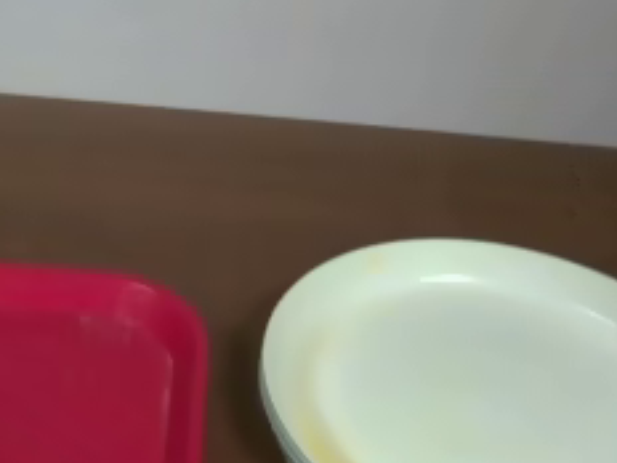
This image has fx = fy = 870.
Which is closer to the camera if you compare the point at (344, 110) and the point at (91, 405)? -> point at (91, 405)
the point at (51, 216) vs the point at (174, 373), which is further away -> point at (51, 216)
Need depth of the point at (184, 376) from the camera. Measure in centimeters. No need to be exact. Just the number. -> 36
